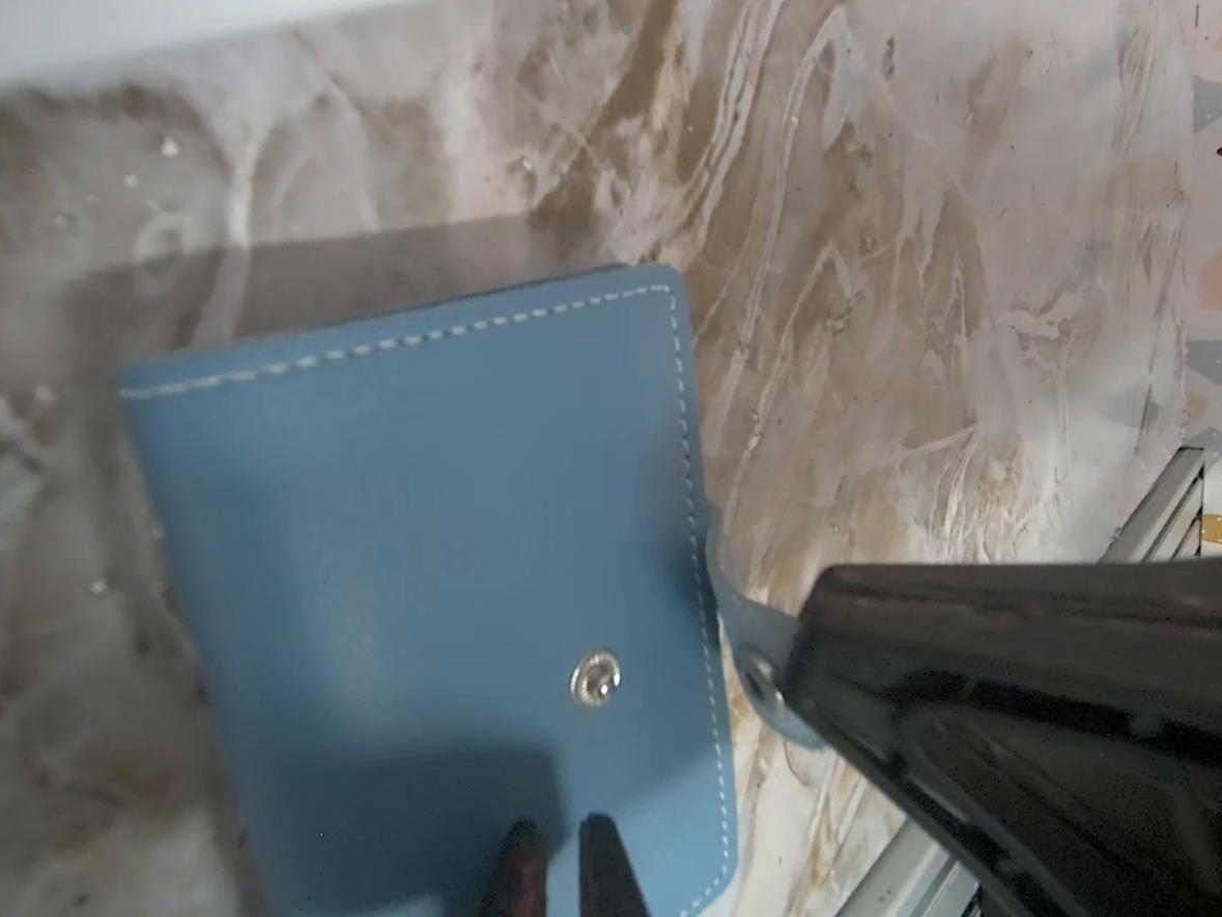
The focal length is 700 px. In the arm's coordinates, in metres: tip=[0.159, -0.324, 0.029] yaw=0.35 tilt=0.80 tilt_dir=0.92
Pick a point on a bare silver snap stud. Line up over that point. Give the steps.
Bare silver snap stud: at (596, 679)
Spot straight below the gripper: (472, 810)
Gap right in the image ~ 0.009 m
Gap up in the image ~ 0.021 m
Image right, in the arm's axes = (cos(yaw), sin(yaw)) = (cos(0.35), sin(0.35)) = (0.939, 0.343)
Image up, in the arm's axes = (-sin(yaw), cos(yaw)) = (-0.343, 0.939)
Move = gap right * image right + gap up * image up = 0.009 * (0.939, 0.343) + 0.021 * (-0.343, 0.939) = (0.001, 0.023) m
Target = tip + move = (0.159, -0.324) + (0.001, 0.023) = (0.160, -0.301) m
Length of the move = sqrt(0.001**2 + 0.023**2) = 0.023 m
Lined up before moving (within 0.02 m)? 0.023 >= 0.02, so no
